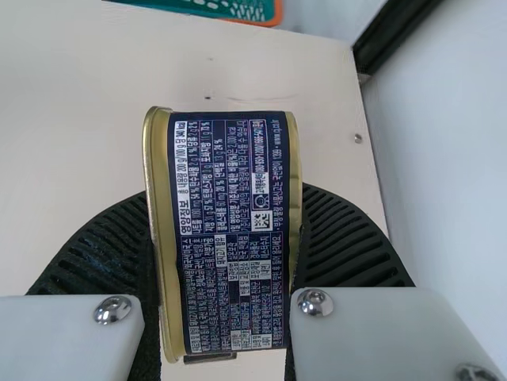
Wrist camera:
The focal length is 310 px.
**Question:** How much distance separates the camera from the can (inches)? Reply in plain English.
**Answer:** Measured from the camera, the can is 3.6 inches away.

**Question:** What is the longest measurement of the can (inches)? Reply in plain English.
**Answer:** Lengthwise, the can comes in at around 3.0 inches.

**Question:** How much is the width of the can (inches)? Reply in plain English.
**Answer:** The span of the can from edge to edge is 1.7 inches.

